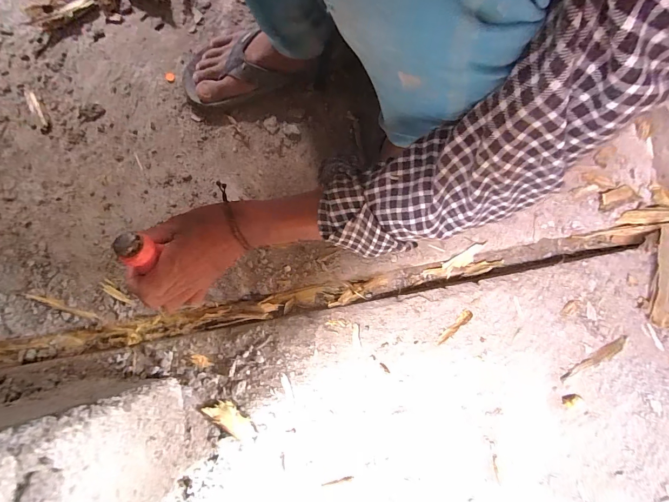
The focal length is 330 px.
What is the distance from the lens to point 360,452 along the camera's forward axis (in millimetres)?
422

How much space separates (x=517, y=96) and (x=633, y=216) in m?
0.511

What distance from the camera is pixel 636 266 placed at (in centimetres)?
47.9

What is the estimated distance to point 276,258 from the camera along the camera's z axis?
0.486 m

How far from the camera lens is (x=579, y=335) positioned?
17.86 inches

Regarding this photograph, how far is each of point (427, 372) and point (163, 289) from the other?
337 mm

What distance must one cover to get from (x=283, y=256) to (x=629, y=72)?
16.07 inches

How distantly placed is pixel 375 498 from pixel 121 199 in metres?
0.546

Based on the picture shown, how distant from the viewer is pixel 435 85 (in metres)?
0.180

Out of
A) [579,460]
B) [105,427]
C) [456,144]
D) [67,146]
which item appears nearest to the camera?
[456,144]

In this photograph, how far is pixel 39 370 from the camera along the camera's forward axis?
17.08 inches

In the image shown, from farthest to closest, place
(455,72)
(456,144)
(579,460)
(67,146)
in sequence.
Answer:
1. (67,146)
2. (579,460)
3. (456,144)
4. (455,72)

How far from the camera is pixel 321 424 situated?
0.428m

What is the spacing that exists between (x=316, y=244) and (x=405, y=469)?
0.316 metres

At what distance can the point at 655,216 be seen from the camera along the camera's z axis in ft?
1.671

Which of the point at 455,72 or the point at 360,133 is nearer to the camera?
the point at 455,72

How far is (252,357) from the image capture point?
43.7 cm

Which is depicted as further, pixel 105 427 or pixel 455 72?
pixel 105 427

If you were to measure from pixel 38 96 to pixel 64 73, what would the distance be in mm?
55

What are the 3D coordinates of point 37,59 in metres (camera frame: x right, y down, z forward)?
(-0.491, -0.316, 0.547)

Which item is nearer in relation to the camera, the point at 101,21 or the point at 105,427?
the point at 105,427

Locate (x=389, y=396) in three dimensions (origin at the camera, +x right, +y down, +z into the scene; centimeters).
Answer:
(7.2, 19.2, 43.7)

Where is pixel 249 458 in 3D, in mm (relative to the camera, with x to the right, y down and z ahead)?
(-106, 261, 415)
